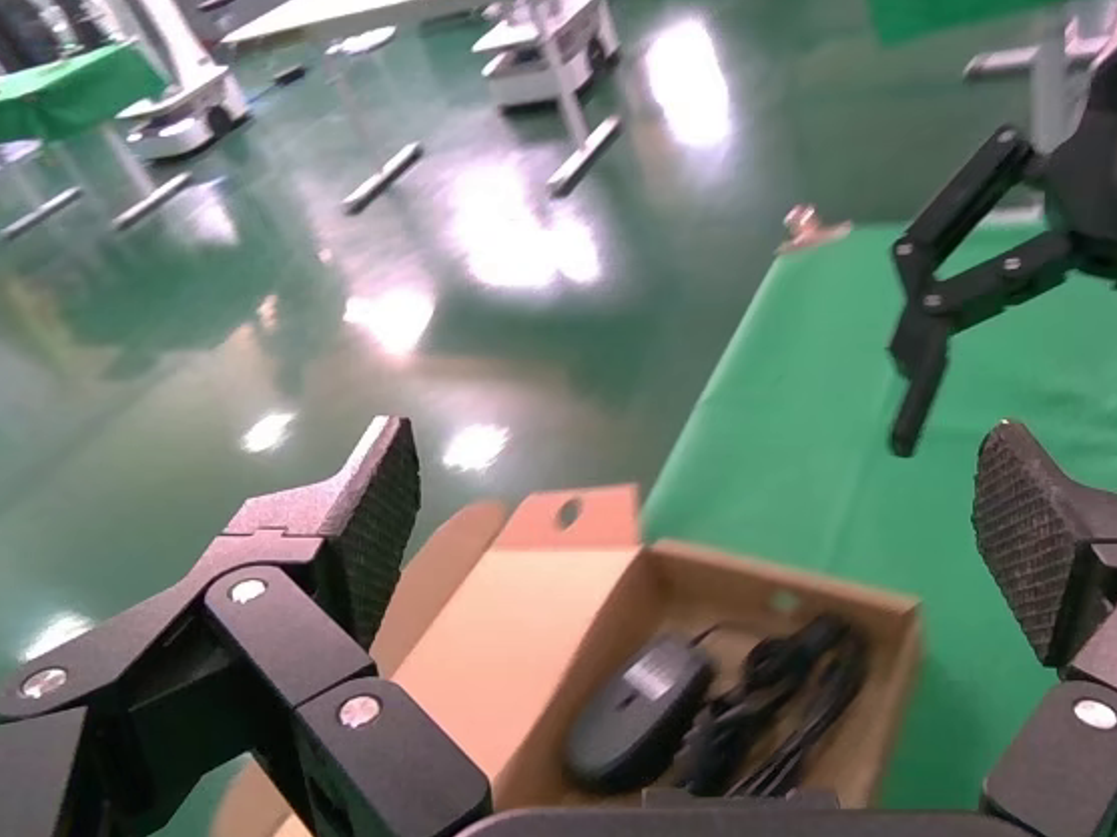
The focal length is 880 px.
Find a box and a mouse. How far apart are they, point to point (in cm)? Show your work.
Box: pixel (793, 589), depth ≈ 51.4 cm
Mouse: pixel (634, 707), depth ≈ 50.1 cm
Offset in the image plane ≈ 11.4 cm
Depth offset = 51.4 − 50.1 = 1.3 cm
Total distance = √(offset in the image plane² + depth offset²) = √(11.4² + 1.3²) = 11.5 cm
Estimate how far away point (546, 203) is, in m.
2.892
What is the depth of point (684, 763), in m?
0.482
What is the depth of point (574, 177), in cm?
299.9
